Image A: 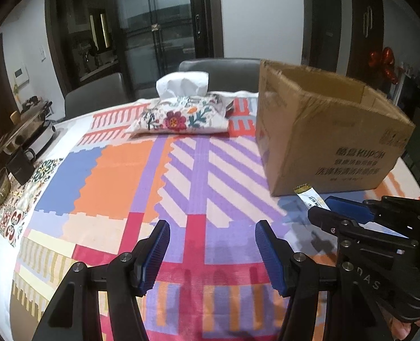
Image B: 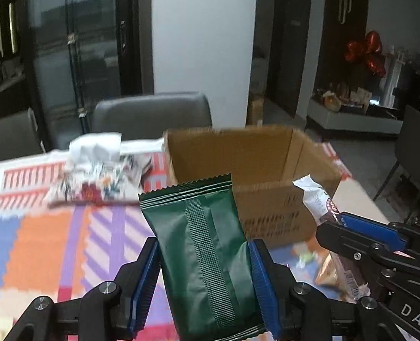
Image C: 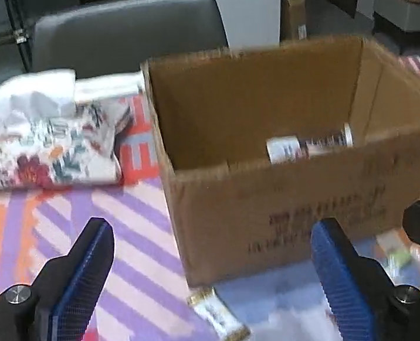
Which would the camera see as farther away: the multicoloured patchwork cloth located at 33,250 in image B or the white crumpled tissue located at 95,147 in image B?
white crumpled tissue
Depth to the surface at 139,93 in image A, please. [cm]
140.2
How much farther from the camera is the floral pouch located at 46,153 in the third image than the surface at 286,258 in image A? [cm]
31.2
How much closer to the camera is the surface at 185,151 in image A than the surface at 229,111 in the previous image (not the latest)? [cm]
119.4
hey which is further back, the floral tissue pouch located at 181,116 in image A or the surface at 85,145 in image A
surface at 85,145 in image A
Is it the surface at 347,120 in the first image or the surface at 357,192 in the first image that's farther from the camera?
surface at 357,192 in the first image
